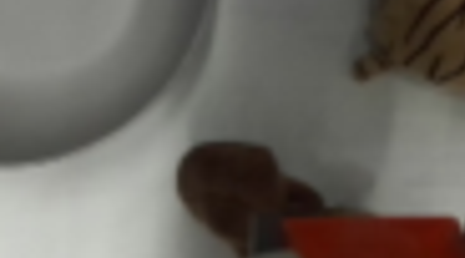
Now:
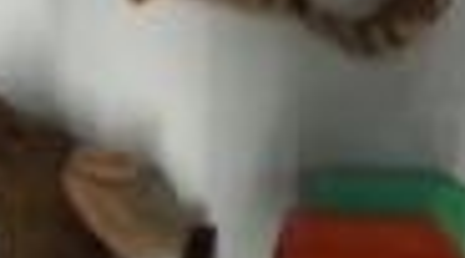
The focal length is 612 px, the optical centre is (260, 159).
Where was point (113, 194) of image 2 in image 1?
hidden
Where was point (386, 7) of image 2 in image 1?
out of view
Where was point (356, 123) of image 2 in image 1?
out of view
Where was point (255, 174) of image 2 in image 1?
hidden
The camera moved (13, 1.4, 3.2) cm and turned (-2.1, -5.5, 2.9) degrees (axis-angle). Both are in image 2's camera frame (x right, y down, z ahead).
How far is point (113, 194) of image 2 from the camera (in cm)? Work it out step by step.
In image 1: hidden, so can't triangulate
Depth ~ 23.1 cm
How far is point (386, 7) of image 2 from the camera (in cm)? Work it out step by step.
In image 1: out of view, so can't triangulate
Depth ~ 20.8 cm
